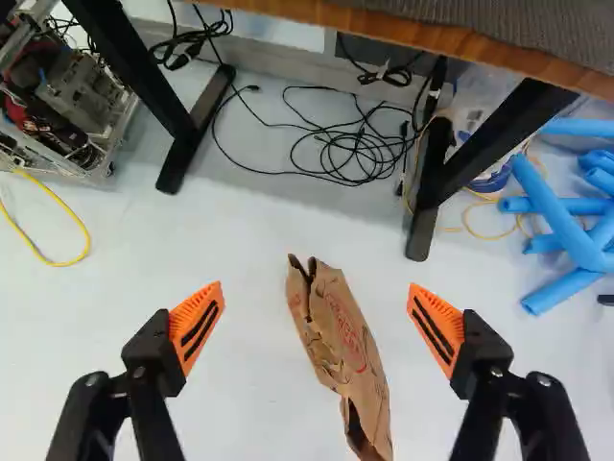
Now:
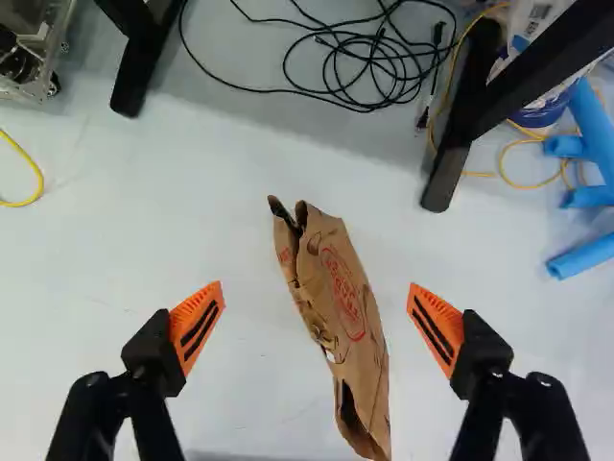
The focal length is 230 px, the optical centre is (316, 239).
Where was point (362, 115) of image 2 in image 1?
[352, 188]
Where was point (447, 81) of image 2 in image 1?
[414, 162]
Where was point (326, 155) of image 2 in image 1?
[325, 219]
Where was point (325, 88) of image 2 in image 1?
[323, 170]
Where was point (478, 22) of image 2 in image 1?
[433, 120]
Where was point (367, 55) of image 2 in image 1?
[353, 146]
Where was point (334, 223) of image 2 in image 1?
[335, 273]
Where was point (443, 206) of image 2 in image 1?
[424, 256]
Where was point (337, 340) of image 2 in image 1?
[342, 364]
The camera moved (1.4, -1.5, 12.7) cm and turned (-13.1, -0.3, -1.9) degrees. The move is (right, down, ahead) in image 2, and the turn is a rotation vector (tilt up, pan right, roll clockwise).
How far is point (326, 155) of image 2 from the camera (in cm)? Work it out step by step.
Same point in image 1: (325, 219)
Lens distortion: small
With the camera's turn undone = (325, 219) rotated by (13.1, 0.3, 1.9) degrees = (328, 164)
Shift in y = 164 - 155 = 9 px, too small to triangulate
Depth by eye ~ 64.0 cm
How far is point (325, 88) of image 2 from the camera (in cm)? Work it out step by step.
Same point in image 1: (323, 170)
Lens distortion: small
With the camera's turn undone = (323, 170) rotated by (13.1, 0.3, 1.9) degrees = (328, 108)
Shift in y = 108 - 88 = 20 px
Pixels from centre = 108 - 239 = -131 px
Depth = (focal length * move down - pixels from centre * move ahead) / shift = (230 * (-1.5) - (-131) * 12.7) / 20 = (-345 - (-1663.7)) / 20 = 1318.7 / 20 = 65.9 cm
